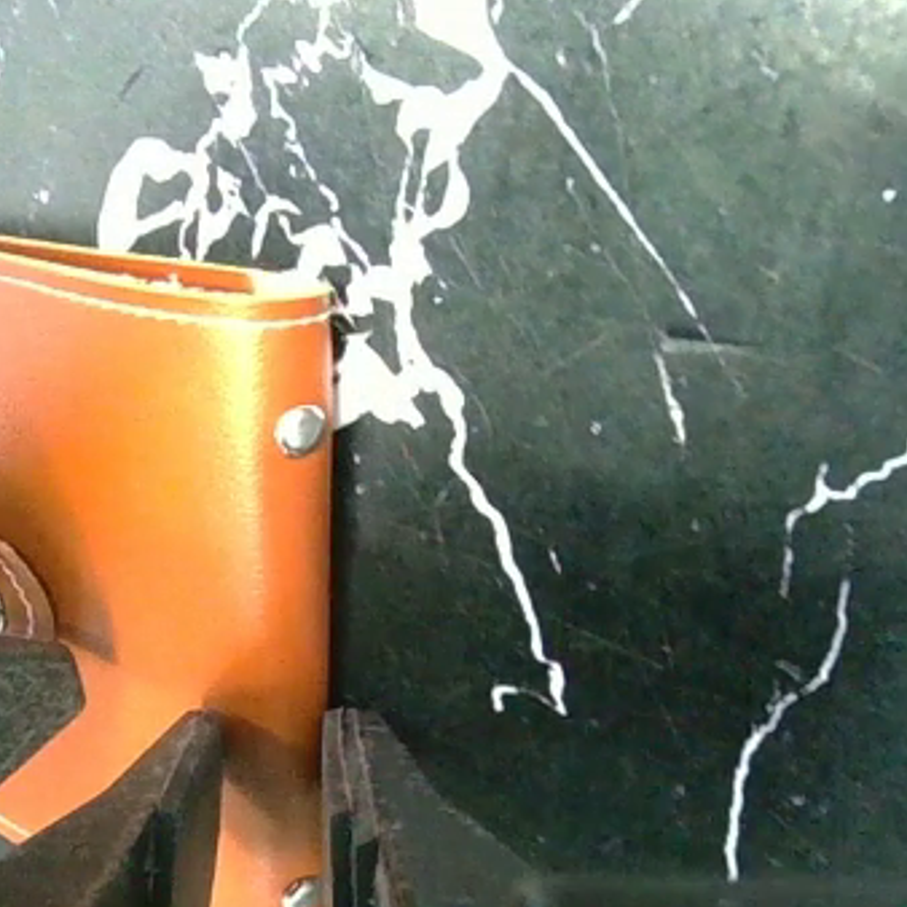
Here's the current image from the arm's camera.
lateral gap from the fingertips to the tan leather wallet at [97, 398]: Left by 0.02m.
